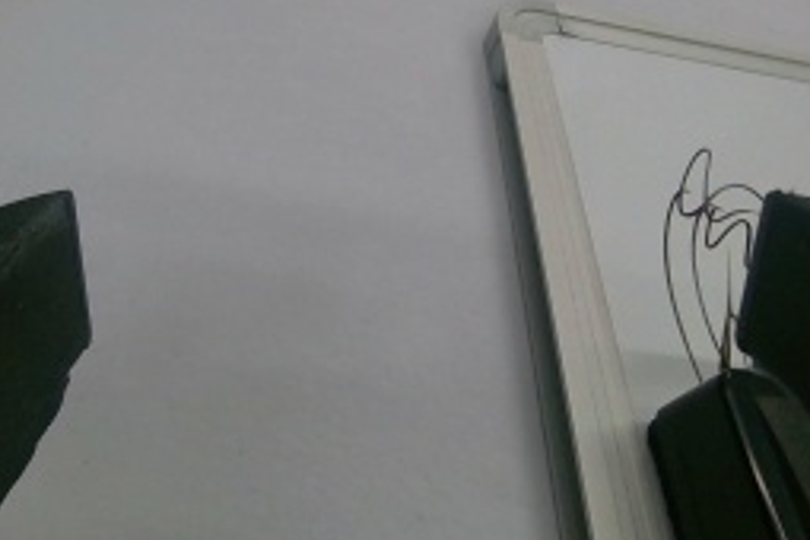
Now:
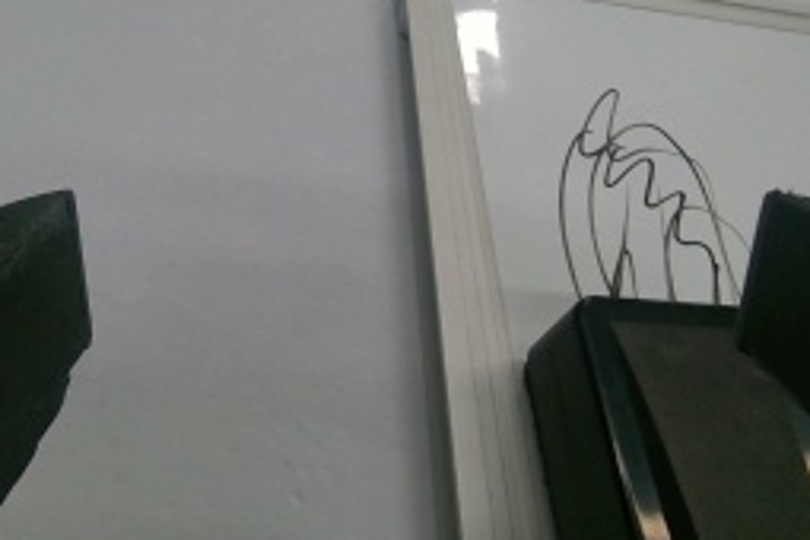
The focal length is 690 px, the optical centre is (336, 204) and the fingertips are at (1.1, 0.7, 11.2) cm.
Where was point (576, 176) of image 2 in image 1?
[678, 236]
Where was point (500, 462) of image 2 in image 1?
[633, 525]
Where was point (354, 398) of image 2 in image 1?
[478, 453]
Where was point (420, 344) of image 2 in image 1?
[537, 398]
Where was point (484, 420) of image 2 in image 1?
[615, 483]
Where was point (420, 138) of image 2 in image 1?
[529, 192]
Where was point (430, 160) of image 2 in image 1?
[541, 216]
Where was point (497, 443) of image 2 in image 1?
[628, 506]
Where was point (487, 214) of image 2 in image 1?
[598, 272]
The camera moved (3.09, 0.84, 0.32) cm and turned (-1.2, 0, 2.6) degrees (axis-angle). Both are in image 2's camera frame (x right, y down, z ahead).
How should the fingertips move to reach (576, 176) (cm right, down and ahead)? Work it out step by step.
Match in image 1: (678, 236)
Lens distortion: small
Without the rotation = (678, 236) rotated by (1.2, 0, -2.6) degrees = (679, 206)
Shift in x = 679 − 576 = 103 px
Pixels from centre = 679 − 336 = 343 px
Depth = (focal length × move right − pixels from centre × move ahead) ÷ shift = (690 × 3.09 − 343 × 0.32) ÷ 103 = (2132.1 − 109.76) ÷ 103 = 2022.34 ÷ 103 = 19.6 cm
Right of the camera = (x − centre x) × depth ÷ focal length = (576 − 336) × 19.6 ÷ 690 = 6.8 cm
Down from the camera = (y − centre y) × depth ÷ focal length = (176 − 204) × 19.6 ÷ 690 = -0.8 cm
Offset = (right, down, depth) − fingertips = (6.8, -0.8, 19.6) − (1.1, 0.7, 11.2) = (5.7, -1.5, 8.4) cm
Is that point where the fingertips would close? no
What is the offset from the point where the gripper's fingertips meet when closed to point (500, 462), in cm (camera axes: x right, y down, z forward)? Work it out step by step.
Match in image 1: (633, 525)
Lens distortion: small
Without the rotation = (633, 525) rotated by (1.2, 0, -2.6) degrees = (644, 494)
Shift in x = 644 − 500 = 144 px
Pixels from centre = 644 − 336 = 308 px
Depth = (focal length × move right − pixels from centre × move ahead) ÷ shift = (690 × 3.09 − 308 × 0.32) ÷ 144 = (2132.1 − 98.56) ÷ 144 = 2033.54 ÷ 144 = 14.1 cm
Right of the camera = (x − centre x) × depth ÷ focal length = (500 − 336) × 14.1 ÷ 690 = 3.4 cm
Down from the camera = (y − centre y) × depth ÷ focal length = (462 − 204) × 14.1 ÷ 690 = 5.3 cm
Offset = (right, down, depth) − fingertips = (3.4, 5.3, 14.1) − (1.1, 0.7, 11.2) = (2.3, 4.6, 2.9) cm
Is that point where the fingertips would close? no
